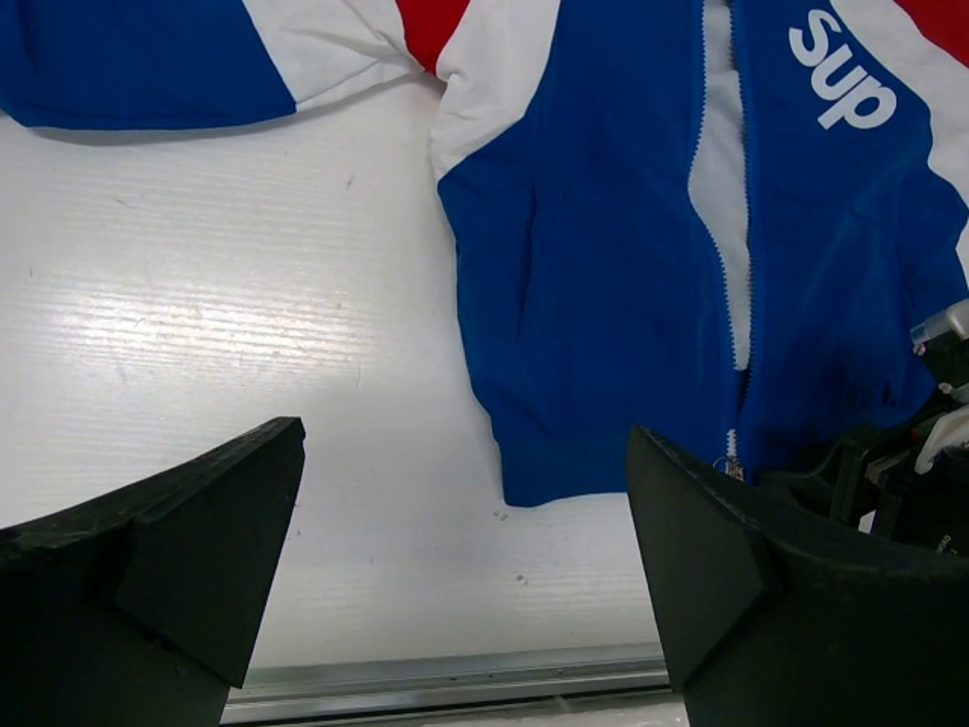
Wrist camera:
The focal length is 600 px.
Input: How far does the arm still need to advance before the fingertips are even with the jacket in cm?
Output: 24.8
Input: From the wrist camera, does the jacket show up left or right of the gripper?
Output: right
